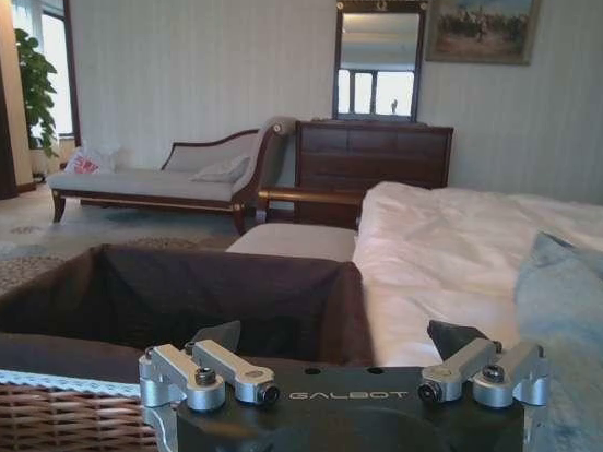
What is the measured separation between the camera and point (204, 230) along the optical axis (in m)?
3.363

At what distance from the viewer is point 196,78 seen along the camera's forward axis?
3796 mm

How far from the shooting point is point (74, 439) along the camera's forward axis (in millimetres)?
431

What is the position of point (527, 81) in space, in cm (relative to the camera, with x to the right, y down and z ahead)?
(181.2, -116.2, 340.2)

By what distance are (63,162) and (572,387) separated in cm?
595.2

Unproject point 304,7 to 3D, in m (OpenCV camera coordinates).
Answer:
(0.026, -1.793, 3.533)

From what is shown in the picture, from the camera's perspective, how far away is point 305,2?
3.523 meters

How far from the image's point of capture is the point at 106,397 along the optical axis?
1.347 ft

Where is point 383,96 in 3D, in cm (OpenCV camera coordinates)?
(68.8, -107.4, 356.7)

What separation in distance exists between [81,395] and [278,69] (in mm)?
3587

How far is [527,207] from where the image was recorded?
4.728 ft

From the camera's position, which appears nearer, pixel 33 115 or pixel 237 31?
pixel 237 31

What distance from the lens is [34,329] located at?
0.524 metres

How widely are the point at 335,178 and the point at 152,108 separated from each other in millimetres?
1852

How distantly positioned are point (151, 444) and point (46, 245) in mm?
2919

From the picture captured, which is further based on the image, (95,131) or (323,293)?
(95,131)

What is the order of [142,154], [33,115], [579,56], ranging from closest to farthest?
[579,56]
[142,154]
[33,115]

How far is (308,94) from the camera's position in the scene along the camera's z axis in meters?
3.681

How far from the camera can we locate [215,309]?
27.43 inches

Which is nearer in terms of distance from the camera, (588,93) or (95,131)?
(588,93)

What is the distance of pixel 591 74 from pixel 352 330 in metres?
3.844

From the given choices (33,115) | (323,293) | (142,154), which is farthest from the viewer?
(33,115)

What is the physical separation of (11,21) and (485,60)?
14.615ft
